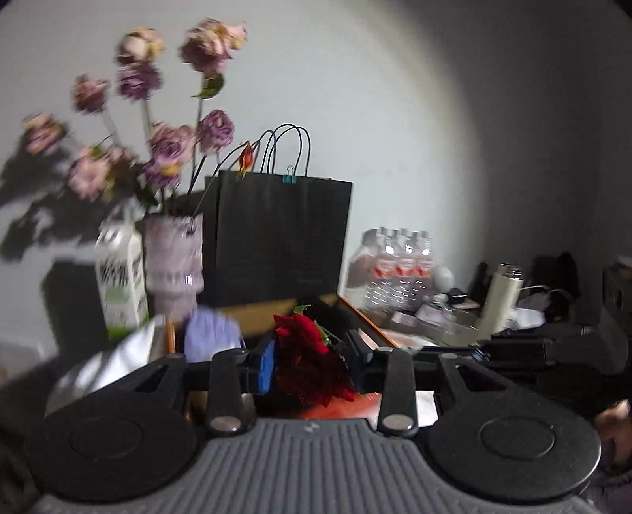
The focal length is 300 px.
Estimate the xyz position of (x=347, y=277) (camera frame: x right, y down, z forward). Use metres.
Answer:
(0.084, 0.031, 0.739)

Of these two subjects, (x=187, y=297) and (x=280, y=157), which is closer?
(x=187, y=297)

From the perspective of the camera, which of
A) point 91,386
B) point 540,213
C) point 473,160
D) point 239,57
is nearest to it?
point 91,386

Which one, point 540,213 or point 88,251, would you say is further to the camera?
point 540,213

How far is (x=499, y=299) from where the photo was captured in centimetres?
56.0

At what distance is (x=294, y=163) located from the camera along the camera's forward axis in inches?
23.75

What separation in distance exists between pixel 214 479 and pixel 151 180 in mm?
423

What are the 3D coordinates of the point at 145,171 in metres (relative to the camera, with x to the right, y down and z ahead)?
(-0.237, -0.132, 0.354)

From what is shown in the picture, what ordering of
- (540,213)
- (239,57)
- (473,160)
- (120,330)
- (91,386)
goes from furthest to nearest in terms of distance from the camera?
1. (540,213)
2. (473,160)
3. (239,57)
4. (120,330)
5. (91,386)

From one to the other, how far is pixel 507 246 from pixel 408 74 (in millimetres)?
666

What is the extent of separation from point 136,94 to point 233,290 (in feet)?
1.25

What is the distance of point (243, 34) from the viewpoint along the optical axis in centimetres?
27.6

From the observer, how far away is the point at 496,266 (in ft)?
2.90

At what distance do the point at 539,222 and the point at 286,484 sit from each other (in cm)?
125.2

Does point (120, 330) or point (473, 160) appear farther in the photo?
point (473, 160)

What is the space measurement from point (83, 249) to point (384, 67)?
32.44 inches

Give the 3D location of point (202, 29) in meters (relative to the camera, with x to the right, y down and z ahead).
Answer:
(-0.127, -0.269, 0.239)

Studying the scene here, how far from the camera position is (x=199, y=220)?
50.0 cm

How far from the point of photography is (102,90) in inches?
11.65

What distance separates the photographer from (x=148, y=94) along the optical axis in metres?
0.30

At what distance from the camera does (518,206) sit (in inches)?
32.82

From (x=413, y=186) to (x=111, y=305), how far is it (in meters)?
0.72

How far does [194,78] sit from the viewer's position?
480 mm
